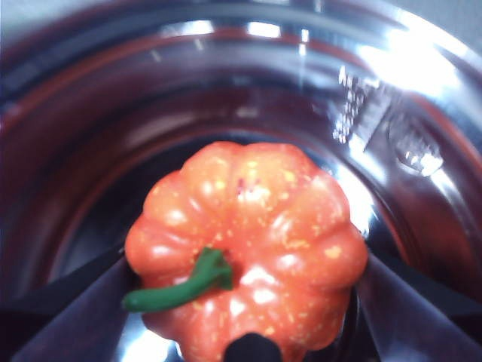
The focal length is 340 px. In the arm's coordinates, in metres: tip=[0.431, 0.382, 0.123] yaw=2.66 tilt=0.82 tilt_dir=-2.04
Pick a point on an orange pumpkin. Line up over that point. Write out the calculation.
Orange pumpkin: pixel (248, 241)
Spot straight below the gripper: (246, 245)
Error right in the picture ≈ 0.001 m
Error up in the picture ≈ -0.007 m
Picture right, in the arm's axes = (cos(yaw), sin(yaw)) = (cos(2.66), sin(2.66)) = (-0.886, 0.463)
Picture up, in the arm's axes = (-sin(yaw), cos(yaw)) = (-0.463, -0.886)
Move = error right * picture right + error up * picture up = 0.001 * (-0.886, 0.463) + (-0.007) * (-0.463, -0.886) = (0.002, 0.007) m
New position = tip + move = (0.431, 0.382) + (0.002, 0.007) = (0.433, 0.389) m
Distance to move = sqrt(0.002^2 + 0.007^2) = 0.007 m
Lined up before the move (within 0.02 m)? 0.007 < 0.02, so yes
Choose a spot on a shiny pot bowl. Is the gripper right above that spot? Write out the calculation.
Shiny pot bowl: pixel (227, 68)
Spot straight below the gripper: (246, 245)
Error right in the picture ≈ -0.009 m
Error up in the picture ≈ 0.080 m
Picture right, in the arm's axes = (cos(yaw), sin(yaw)) = (cos(2.66), sin(2.66)) = (-0.886, 0.463)
Picture up, in the arm's axes = (-sin(yaw), cos(yaw)) = (-0.463, -0.886)
Move = error right * picture right + error up * picture up = -0.009 * (-0.886, 0.463) + 0.080 * (-0.463, -0.886) = (-0.029, -0.075) m
New position = tip + move = (0.431, 0.382) + (-0.029, -0.075) = (0.402, 0.307) m
Distance to move = sqrt((-0.029)^2 + (-0.075)^2) = 0.080 m
Lined up (within 0.02 m)? 0.080 >= 0.02, so no
